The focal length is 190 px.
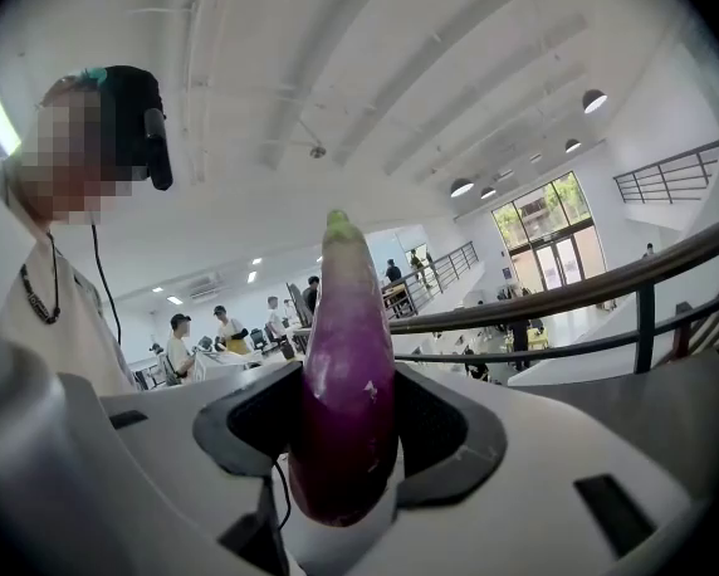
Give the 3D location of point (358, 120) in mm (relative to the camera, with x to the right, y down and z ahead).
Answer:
(30, -2675, 2404)

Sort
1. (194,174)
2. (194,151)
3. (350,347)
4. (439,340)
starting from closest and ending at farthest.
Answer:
(350,347)
(194,151)
(194,174)
(439,340)

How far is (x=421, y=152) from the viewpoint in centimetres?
364.2

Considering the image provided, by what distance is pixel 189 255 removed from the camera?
71.67 inches

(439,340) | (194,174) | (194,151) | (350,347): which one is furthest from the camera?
(439,340)

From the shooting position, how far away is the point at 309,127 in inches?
86.29

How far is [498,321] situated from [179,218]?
3.220 m

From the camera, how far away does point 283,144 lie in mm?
2068

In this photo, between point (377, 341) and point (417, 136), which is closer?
point (377, 341)

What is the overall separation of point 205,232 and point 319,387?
2.820m

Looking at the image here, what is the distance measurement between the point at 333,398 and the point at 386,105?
140.29 inches

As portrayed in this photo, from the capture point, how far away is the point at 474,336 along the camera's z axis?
5.400 m

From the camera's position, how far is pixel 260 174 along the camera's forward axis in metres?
2.473

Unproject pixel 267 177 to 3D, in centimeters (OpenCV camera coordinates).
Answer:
(-145.5, -173.8, 252.8)

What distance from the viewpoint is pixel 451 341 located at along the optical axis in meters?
4.355

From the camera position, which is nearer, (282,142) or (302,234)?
(282,142)

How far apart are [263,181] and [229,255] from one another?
131.8 cm

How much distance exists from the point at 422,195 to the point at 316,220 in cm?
356.2

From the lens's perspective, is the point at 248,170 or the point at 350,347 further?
the point at 248,170

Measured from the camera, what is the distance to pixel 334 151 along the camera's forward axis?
115.80 inches

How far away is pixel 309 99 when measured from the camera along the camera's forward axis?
171.1 cm

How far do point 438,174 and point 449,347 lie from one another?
14.771ft

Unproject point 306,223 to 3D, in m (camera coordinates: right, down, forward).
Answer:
(-0.848, -1.031, 2.845)
